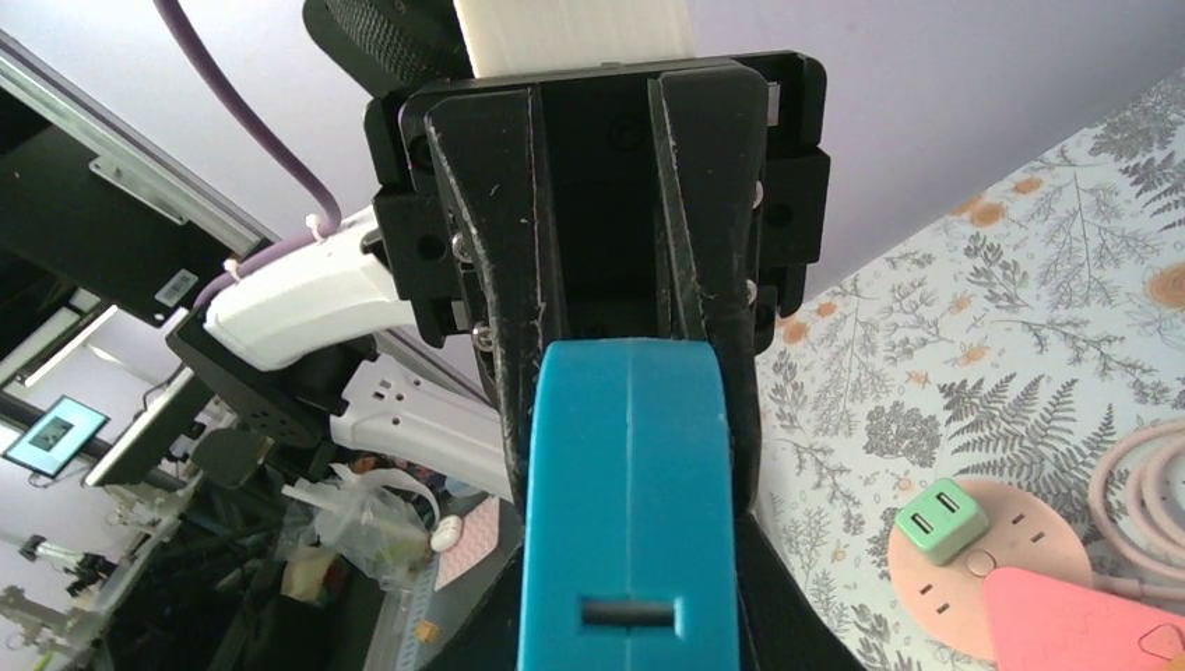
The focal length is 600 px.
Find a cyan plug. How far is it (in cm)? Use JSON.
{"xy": [939, 520], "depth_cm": 32.7}
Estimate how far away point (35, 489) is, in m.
2.851
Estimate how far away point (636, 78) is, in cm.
11.3
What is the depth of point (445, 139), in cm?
10.3
